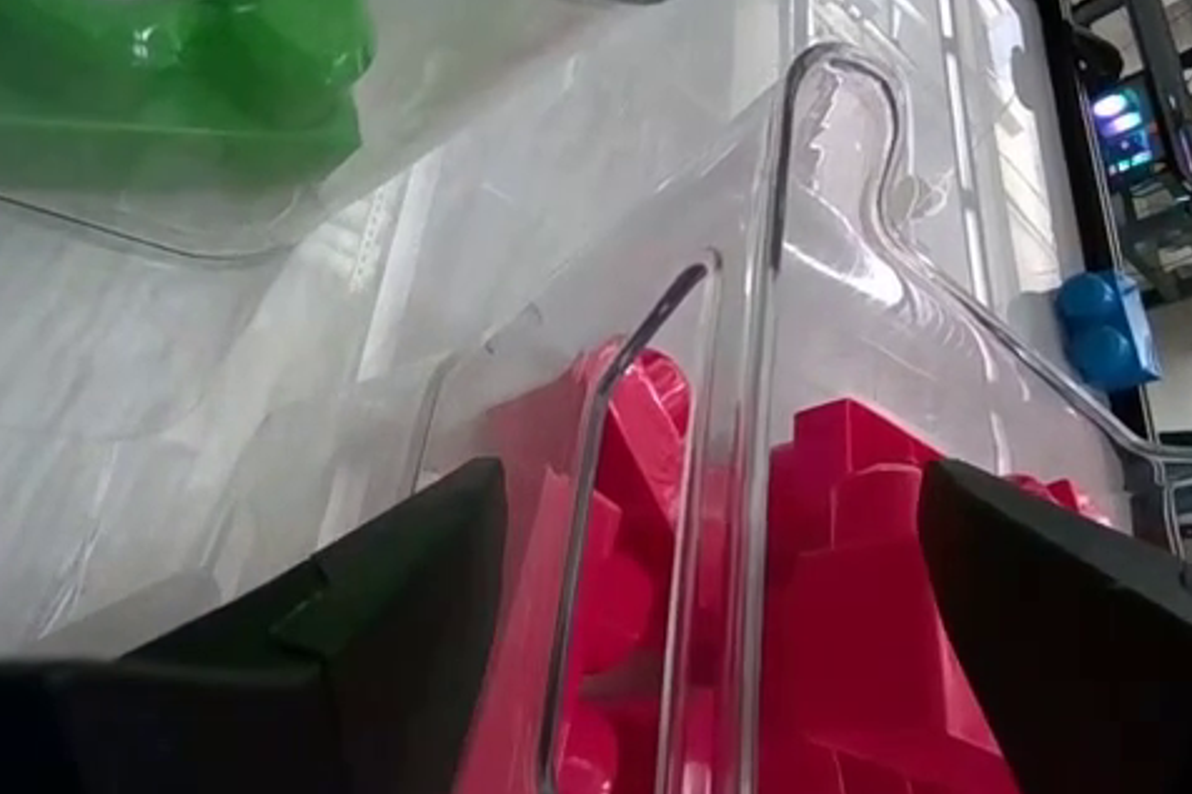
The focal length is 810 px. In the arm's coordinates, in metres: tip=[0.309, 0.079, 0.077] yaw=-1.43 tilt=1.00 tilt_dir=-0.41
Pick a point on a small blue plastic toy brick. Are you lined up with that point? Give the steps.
Small blue plastic toy brick: pixel (1115, 361)
Spot straight below the gripper: (426, 598)
Offset right in the image ~ 0.398 m
Offset up in the image ~ 0.176 m
Image right, in the arm's axes = (cos(yaw), sin(yaw)) = (cos(-1.43), sin(-1.43)) = (0.140, -0.990)
Image up, in the arm's axes = (-sin(yaw), cos(yaw)) = (0.990, 0.140)
Move = offset right * image right + offset up * image up = 0.398 * (0.140, -0.990) + 0.176 * (0.990, 0.140) = (0.230, -0.369) m
New position = tip + move = (0.309, 0.079) + (0.230, -0.369) = (0.539, -0.290) m
Distance to move = sqrt(0.230**2 + (-0.369)**2) = 0.435 m
Lined up (within 0.02 m)? 0.435 >= 0.02, so no
